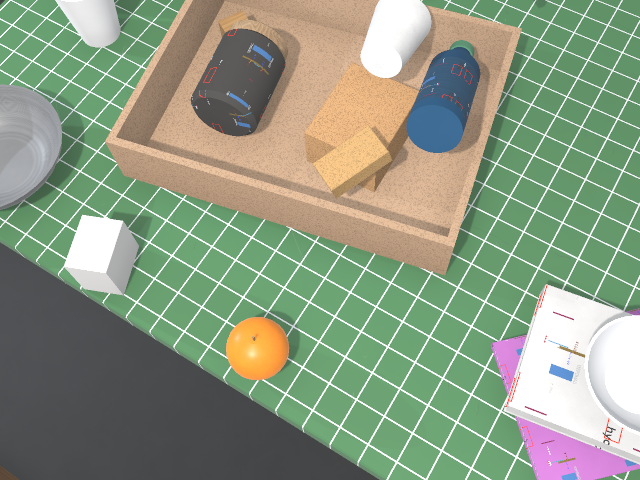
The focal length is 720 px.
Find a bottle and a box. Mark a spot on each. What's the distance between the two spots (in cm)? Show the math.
Bottle: pixel (444, 99), depth ≈ 74.1 cm
Box: pixel (352, 161), depth ≈ 76.9 cm
Offset across the image ≈ 11.2 cm
Depth offset = 76.9 − 74.1 = 2.8 cm
Straight-line distance = √(offset across the image² + depth offset²) = √(11.2² + 2.8²) = 11.5 cm
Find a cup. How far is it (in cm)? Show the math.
Pixel: (394, 35)
Edge pixels: (369, 28), (418, 44)
Size in the image = √((418 − 369)² + (44 − 28)²) = 52 px
Physical size ≈ 5.9 cm
Depth = focal length × physical size ÷ size in the image = 720 × 5.9 ÷ 52 = 81.7 cm
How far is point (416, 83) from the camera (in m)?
0.91
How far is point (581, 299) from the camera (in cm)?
74.3
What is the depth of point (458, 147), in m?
0.86
